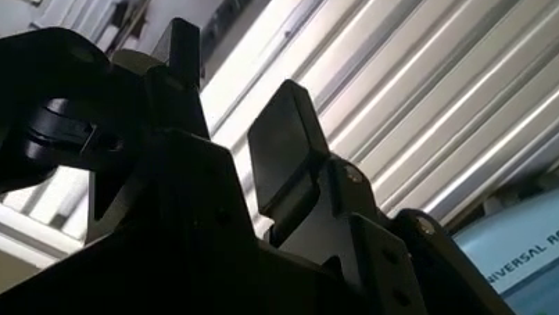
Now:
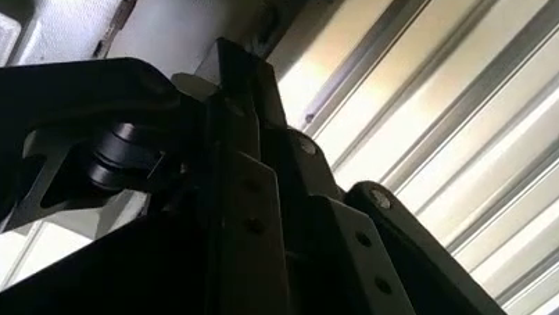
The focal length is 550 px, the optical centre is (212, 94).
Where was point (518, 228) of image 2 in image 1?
[429, 120]
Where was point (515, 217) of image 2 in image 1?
[427, 111]
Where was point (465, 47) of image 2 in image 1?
out of view
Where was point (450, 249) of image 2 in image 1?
[383, 135]
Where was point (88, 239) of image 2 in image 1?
hidden
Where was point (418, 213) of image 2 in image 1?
[361, 105]
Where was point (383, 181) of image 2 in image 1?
[338, 80]
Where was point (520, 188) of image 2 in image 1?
[430, 89]
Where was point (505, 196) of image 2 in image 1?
[420, 95]
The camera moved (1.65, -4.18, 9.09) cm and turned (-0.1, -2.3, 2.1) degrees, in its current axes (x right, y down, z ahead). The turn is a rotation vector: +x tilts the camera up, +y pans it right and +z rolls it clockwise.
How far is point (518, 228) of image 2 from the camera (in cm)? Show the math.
Same point in image 1: (429, 120)
Lens distortion: small
Corrected for the turn = (429, 120) rotated by (0.1, 2.3, -2.1) degrees = (456, 111)
Disparity in y = 111 − 228 = -117 px
Pixels from centre = 111 − 94 = 17 px
Depth = (focal length × move down − pixels from centre × move ahead) ÷ disparity = (550 × (-4.18) − 17 × 9.09) ÷ (-117) = (-2299 − 154.53) ÷ (-117) = -2453.53 ÷ (-117) = 21.0 cm
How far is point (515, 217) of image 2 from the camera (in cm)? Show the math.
Same point in image 1: (427, 111)
Lens distortion: small
Corrected for the turn = (427, 111) rotated by (0.1, 2.3, -2.1) degrees = (453, 102)
Disparity in y = 102 − 217 = -115 px
Pixels from centre = 102 − 94 = 8 px
Depth = (focal length × move down − pixels from centre × move ahead) ÷ disparity = (550 × (-4.18) − 8 × 9.09) ÷ (-115) = (-2299 − 72.72) ÷ (-115) = -2371.72 ÷ (-115) = 20.6 cm
